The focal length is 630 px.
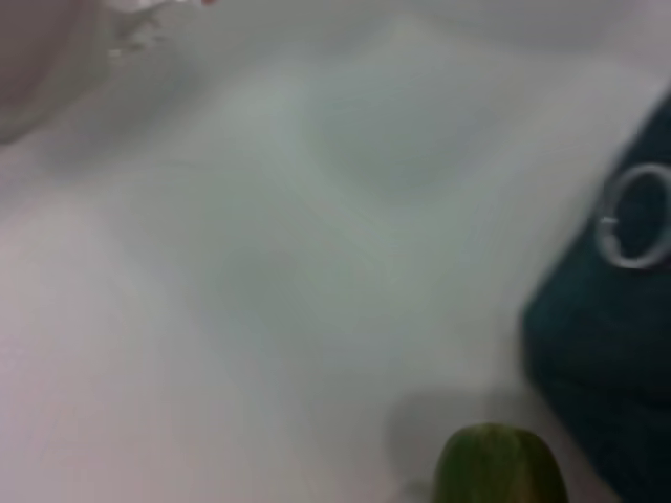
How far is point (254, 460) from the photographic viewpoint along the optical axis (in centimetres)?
20.8

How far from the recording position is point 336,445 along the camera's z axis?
0.214 metres

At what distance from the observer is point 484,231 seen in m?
0.239

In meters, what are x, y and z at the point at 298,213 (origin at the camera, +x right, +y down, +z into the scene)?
(-0.016, -0.015, 0.224)

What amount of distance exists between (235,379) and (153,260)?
48 millimetres

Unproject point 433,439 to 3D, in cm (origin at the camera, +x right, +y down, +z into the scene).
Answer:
(3.2, 6.4, 22.1)

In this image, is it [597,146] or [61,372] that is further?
[597,146]

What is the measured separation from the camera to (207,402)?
0.680ft

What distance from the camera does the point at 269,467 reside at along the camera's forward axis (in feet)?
0.685

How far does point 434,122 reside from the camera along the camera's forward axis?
0.783 feet

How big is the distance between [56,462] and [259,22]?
0.161 meters

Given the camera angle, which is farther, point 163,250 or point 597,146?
point 597,146

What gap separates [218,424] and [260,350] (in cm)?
2.7

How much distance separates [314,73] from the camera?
0.231m

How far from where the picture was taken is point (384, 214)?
0.757ft

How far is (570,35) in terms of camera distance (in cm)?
25.5

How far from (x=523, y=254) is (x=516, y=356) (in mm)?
39

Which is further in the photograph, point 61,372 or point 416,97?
point 416,97

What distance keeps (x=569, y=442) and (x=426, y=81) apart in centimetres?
14.3

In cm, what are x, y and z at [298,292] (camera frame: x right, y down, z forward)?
(-1.5, 1.3, 21.9)
